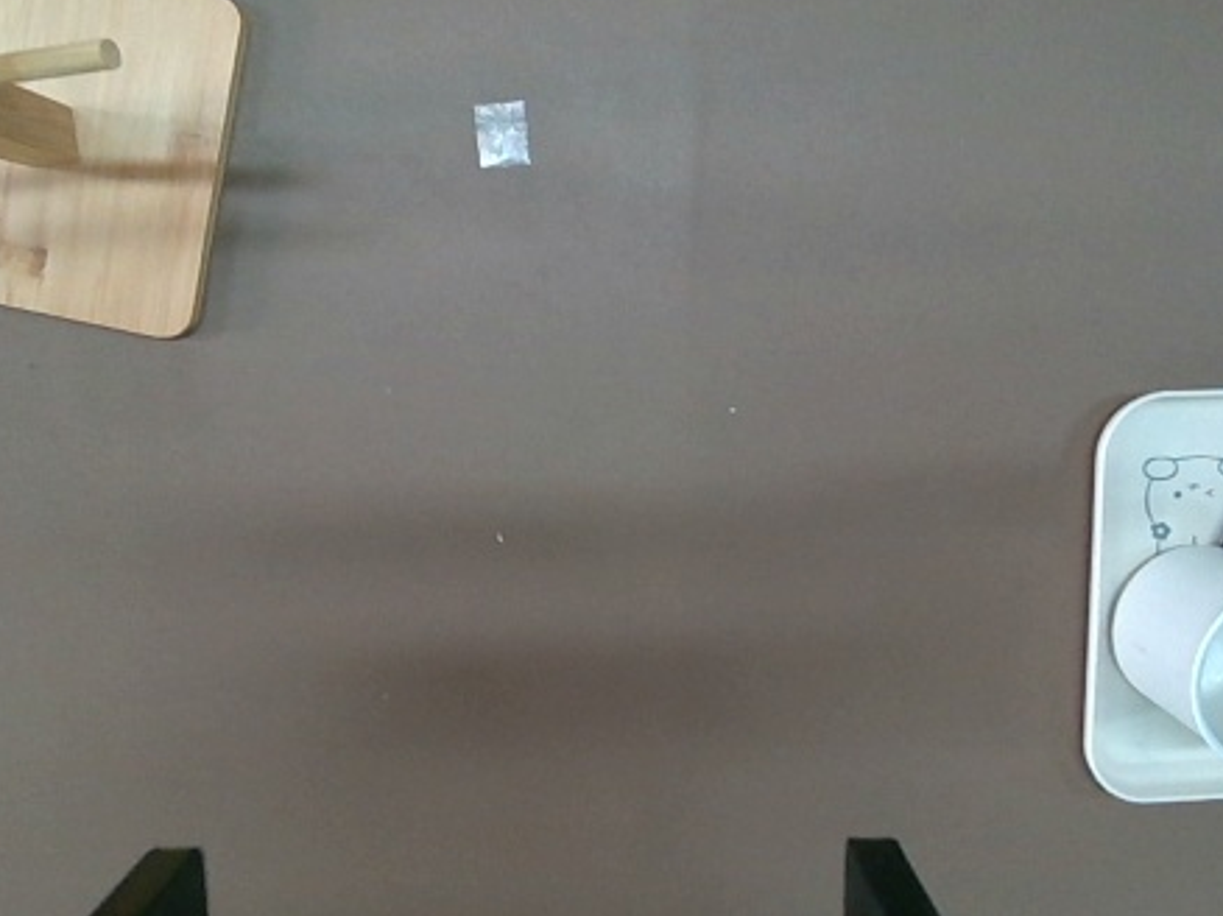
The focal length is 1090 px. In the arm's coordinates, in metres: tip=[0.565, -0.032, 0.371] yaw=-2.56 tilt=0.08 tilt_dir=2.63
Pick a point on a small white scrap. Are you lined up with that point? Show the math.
Small white scrap: pixel (503, 138)
Going straight down, the gripper lands at: (551, 464)
Gap right in the image ≈ -0.019 m
Gap up in the image ≈ 0.156 m
Image right, in the arm's axes = (cos(yaw), sin(yaw)) = (cos(-2.56), sin(-2.56)) = (-0.836, -0.549)
Image up, in the arm's axes = (-sin(yaw), cos(yaw)) = (0.549, -0.836)
Move = gap right * image right + gap up * image up = -0.019 * (-0.836, -0.549) + 0.156 * (0.549, -0.836) = (0.102, -0.120) m
Goal = tip + move = (0.565, -0.032) + (0.102, -0.120) = (0.667, -0.152) m
Length of the move = sqrt(0.102^2 + (-0.120)^2) = 0.157 m
Lined up (within 0.02 m)? 0.157 >= 0.02, so no
